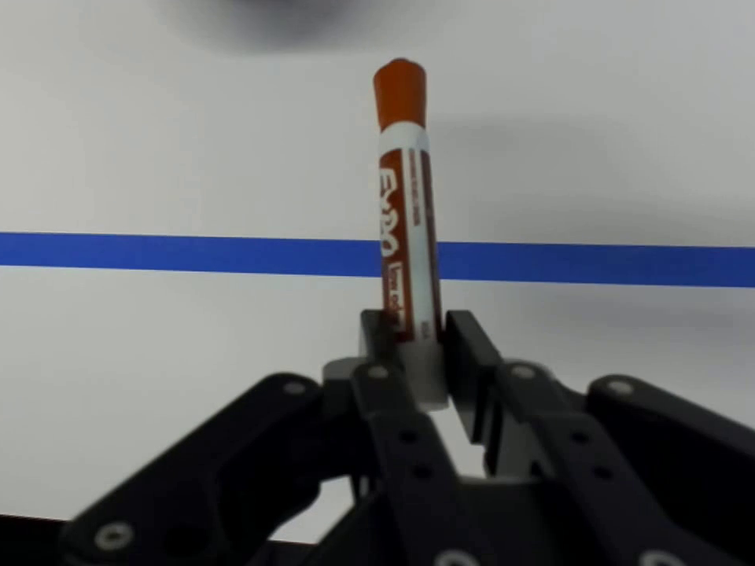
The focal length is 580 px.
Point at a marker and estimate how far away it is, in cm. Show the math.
Position in the image: (411, 292)
Edge pixels: (380, 236), (434, 232)
Span in pixels = √((434 − 380)² + (236 − 232)²) = 54 px
Actual span ≈ 1.7 cm
Distance from the camera = focal length × actual span / span in pixels = 580 × 1.7 / 54 = 18.3 cm
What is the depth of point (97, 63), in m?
0.31
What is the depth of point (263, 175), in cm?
32.8
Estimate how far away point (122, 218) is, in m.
0.35
